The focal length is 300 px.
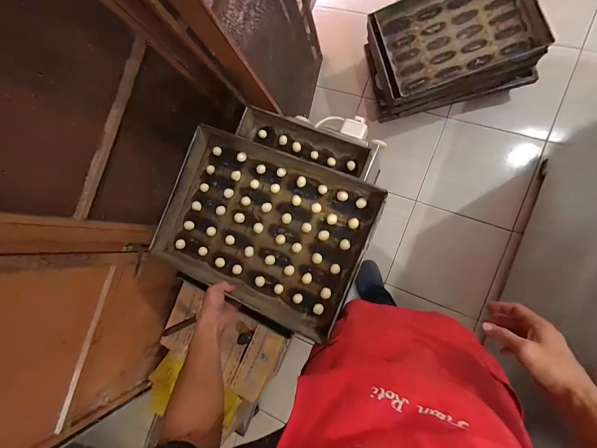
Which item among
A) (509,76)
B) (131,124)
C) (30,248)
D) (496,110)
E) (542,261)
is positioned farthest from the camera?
(496,110)

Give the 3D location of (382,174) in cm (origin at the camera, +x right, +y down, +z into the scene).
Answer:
(37.3, -21.9, 131.5)

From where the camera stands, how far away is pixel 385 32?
3.759 feet

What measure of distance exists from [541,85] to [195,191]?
1429mm

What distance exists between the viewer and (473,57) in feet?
3.54

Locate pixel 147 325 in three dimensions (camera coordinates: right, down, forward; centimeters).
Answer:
(-60.3, 40.4, 117.6)

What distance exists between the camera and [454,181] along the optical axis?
1.32 m

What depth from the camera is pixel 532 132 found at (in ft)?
4.11

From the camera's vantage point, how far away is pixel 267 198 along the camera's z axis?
0.76 meters

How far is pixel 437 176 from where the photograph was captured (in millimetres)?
1338

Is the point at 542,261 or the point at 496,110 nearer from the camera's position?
the point at 542,261

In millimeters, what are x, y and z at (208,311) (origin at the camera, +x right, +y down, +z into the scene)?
(-197, 190, 643)

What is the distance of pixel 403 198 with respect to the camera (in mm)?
1335

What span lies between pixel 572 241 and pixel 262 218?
2.944ft

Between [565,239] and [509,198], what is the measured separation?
15.35 inches

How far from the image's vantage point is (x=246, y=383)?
108.4 centimetres

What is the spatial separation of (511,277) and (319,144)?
0.92 metres

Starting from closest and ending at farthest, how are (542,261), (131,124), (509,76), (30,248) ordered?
(30,248)
(131,124)
(542,261)
(509,76)

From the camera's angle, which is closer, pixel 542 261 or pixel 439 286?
pixel 542 261

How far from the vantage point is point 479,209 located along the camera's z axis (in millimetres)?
1276

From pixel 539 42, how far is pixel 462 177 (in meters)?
0.52

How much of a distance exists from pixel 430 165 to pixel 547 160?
1.399 ft

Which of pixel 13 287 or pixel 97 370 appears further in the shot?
pixel 97 370
